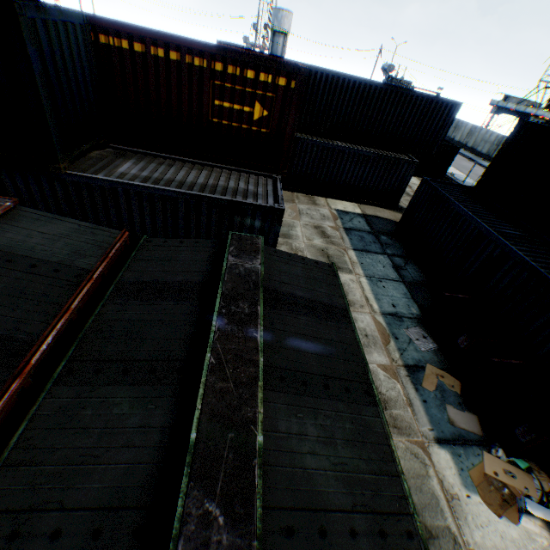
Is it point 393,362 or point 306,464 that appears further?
point 393,362

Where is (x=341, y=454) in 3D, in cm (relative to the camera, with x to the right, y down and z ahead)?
(59, 158, 243)

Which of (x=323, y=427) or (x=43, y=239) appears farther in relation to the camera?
(x=43, y=239)

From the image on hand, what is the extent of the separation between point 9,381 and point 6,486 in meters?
0.89

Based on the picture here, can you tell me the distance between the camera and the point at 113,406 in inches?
93.0

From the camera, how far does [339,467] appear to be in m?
2.34

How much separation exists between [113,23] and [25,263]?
7154mm

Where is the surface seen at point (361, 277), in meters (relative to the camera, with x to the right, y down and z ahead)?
(3.45, 0.09, 10.98)

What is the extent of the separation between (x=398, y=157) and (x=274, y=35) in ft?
190

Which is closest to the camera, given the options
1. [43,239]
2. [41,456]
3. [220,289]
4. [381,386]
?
[41,456]

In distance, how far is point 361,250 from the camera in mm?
12617

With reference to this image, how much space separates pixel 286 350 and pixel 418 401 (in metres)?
5.94

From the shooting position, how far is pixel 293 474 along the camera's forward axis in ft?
7.14

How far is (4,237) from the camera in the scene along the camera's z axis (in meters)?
3.58

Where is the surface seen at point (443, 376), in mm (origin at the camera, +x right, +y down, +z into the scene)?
(4857, 2929, 7910)

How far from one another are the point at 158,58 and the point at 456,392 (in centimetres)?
1216

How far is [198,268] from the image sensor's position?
3875 mm

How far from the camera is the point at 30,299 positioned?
3.07m

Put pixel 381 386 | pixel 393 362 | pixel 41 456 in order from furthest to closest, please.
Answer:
pixel 393 362
pixel 381 386
pixel 41 456

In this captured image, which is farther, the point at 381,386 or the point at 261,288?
the point at 381,386

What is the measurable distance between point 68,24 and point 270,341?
27.5ft

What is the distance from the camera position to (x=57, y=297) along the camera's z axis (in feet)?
10.5

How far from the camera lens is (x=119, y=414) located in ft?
7.59
